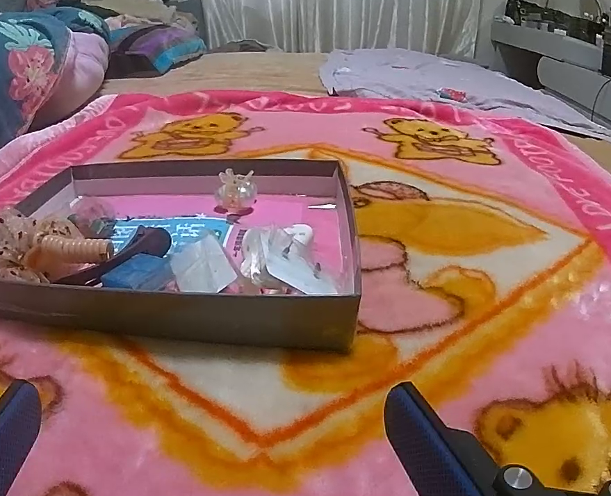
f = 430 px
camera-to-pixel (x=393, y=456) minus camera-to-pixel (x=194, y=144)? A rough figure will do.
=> Roughly -393 mm
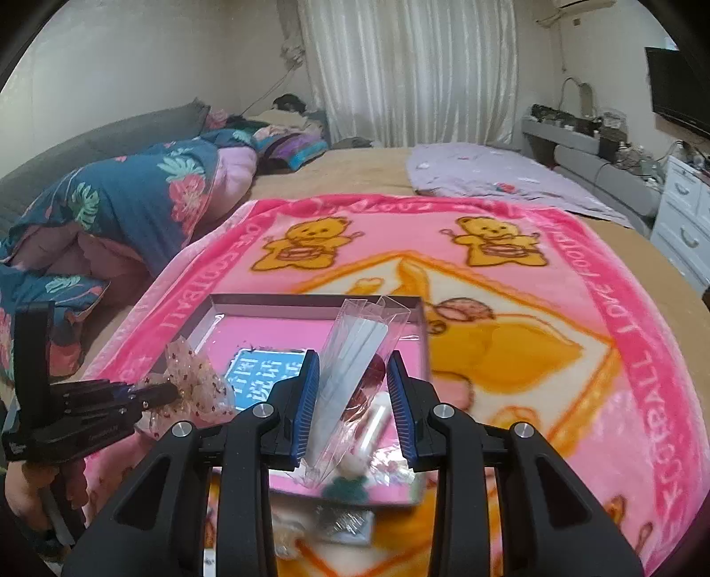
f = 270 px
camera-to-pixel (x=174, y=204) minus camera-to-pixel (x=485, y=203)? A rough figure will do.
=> Roughly -113 mm
